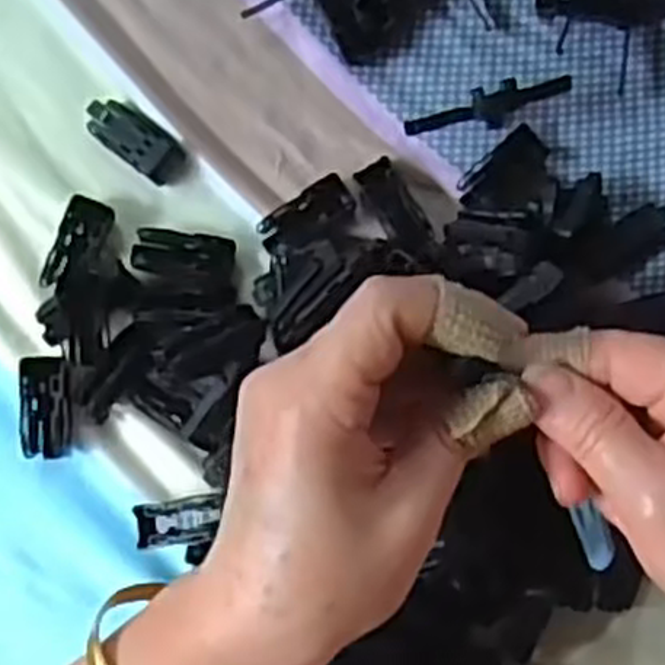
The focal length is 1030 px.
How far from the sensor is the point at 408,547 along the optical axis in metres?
0.28

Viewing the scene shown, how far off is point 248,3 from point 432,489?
1.051 ft

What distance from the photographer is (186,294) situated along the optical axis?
48.9 centimetres

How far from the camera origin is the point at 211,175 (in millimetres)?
508

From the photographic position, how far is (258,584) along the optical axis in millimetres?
276

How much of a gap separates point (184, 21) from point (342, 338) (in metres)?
0.31

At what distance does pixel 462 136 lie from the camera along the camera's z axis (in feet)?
1.66

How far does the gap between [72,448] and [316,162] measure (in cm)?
17.9

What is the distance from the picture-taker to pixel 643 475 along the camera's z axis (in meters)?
0.27

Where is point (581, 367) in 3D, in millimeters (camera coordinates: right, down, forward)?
(72, 10, 294)

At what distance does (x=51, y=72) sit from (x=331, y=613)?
0.35m

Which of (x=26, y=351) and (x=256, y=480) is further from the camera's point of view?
(x=26, y=351)

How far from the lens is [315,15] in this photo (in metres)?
0.51

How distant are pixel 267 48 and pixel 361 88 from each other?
51 mm

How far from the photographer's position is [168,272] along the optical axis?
19.40 inches

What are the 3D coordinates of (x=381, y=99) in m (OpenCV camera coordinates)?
(0.025, -0.115, 0.507)

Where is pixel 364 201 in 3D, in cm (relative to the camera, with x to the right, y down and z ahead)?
(1.6, -6.3, 49.7)

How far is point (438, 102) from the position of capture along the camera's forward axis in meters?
0.51

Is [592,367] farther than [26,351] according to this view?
No

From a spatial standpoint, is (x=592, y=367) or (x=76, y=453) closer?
(x=592, y=367)

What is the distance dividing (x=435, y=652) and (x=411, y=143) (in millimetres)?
241
